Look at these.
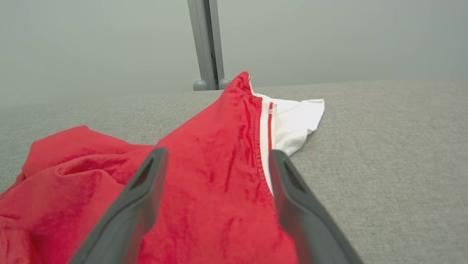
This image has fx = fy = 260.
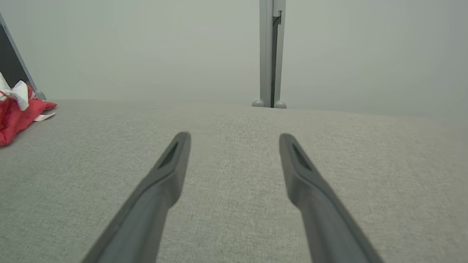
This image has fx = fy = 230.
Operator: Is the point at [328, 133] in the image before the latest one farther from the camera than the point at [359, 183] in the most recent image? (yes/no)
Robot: Yes.
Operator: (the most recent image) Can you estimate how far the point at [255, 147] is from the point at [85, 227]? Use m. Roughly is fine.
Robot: 0.20
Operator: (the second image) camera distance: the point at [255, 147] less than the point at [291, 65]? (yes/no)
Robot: Yes.
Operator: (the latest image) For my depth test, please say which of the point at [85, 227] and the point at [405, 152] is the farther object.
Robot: point at [405, 152]
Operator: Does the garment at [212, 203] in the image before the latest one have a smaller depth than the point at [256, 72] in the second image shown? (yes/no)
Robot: Yes.
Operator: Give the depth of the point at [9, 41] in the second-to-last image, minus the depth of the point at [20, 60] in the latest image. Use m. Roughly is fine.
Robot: -0.25
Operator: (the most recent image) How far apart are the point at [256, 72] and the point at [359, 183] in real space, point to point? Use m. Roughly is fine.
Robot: 0.51
